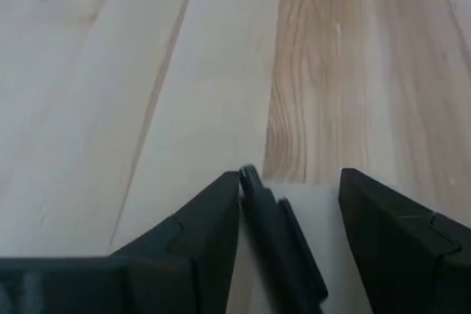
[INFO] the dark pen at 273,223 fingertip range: 0.015 metres
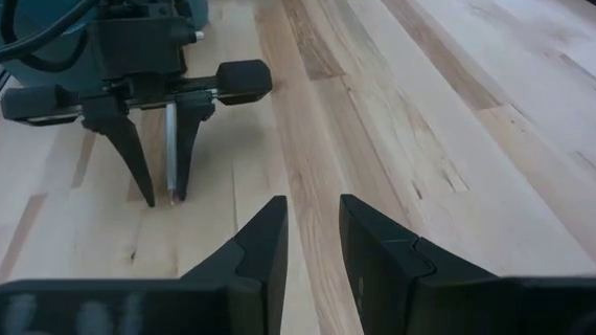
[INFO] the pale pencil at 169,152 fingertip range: 0.193 metres
